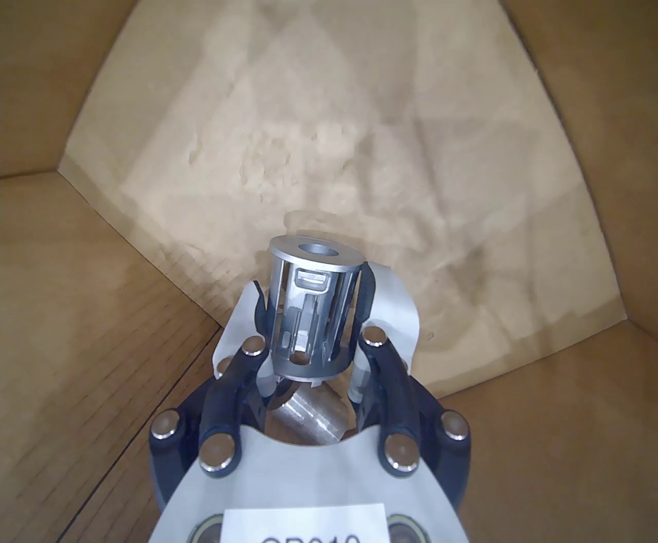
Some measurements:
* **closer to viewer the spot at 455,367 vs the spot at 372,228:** the spot at 372,228
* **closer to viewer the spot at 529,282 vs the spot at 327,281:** the spot at 327,281
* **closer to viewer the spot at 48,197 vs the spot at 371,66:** the spot at 371,66
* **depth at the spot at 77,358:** 0.11 m
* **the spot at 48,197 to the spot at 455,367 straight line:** 0.27 m
